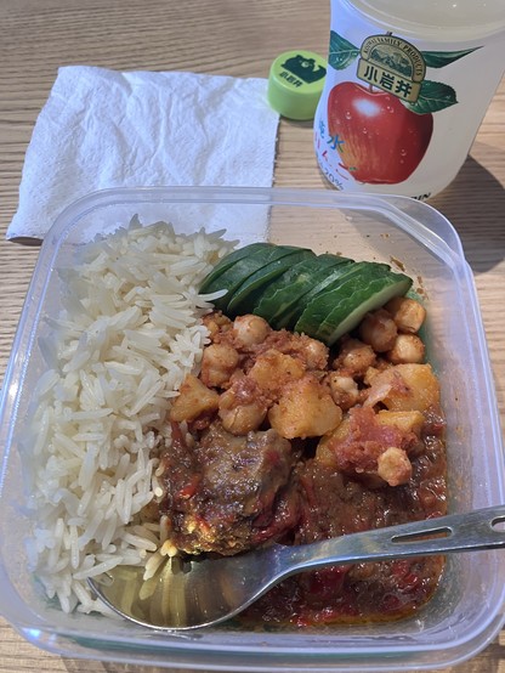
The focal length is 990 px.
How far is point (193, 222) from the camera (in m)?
0.43
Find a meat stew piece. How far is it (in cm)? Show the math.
Location: (228, 490)
Endpoints: (160, 509), (291, 471)
Span in pixels = √((291 - 160)² + (509 - 471)²) = 136 px
Real span ≈ 4.9 cm
Depth = focal length × real span / span in pixels = 990 × 4.9 / 136 = 35.7 cm
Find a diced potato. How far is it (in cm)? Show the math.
Location: (305, 409)
Endpoints: (268, 417), (339, 407)
Span in pixels = √((339 - 268)² + (417 - 407)²) = 72 px
Real span ≈ 2.7 cm
Depth = focal length × real span / span in pixels = 990 × 2.7 / 72 = 37.1 cm
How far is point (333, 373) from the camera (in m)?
0.39
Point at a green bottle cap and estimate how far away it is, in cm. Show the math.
Location: (296, 84)
Endpoints: (289, 118), (304, 51)
Span in pixels = √((304 - 289)² + (118 - 51)²) = 69 px
Real span ≈ 3.4 cm
Depth = focal length × real span / span in pixels = 990 × 3.4 / 69 = 48.8 cm
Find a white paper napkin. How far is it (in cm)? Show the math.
Location: (141, 139)
Endpoints: (24, 160), (277, 114)
Span in pixels = √((277 - 24)² + (160 - 114)²) = 257 px
Real span ≈ 12.6 cm
Depth = focal length × real span / span in pixels = 990 × 12.6 / 257 = 48.5 cm
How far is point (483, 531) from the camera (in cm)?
32.0
